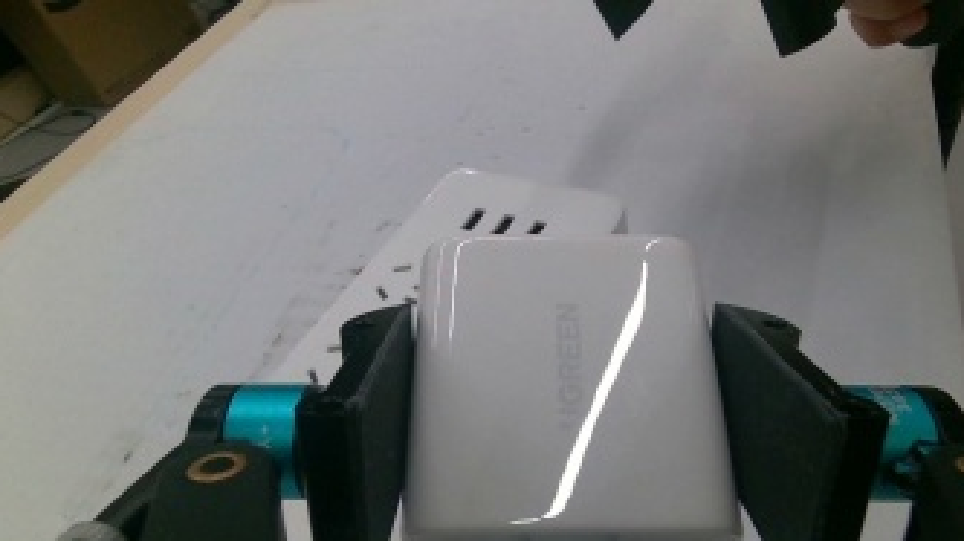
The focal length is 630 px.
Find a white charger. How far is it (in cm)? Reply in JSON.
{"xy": [571, 470], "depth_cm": 7.7}
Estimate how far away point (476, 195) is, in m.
0.266
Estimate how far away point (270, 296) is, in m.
0.299
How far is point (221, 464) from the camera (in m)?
0.067
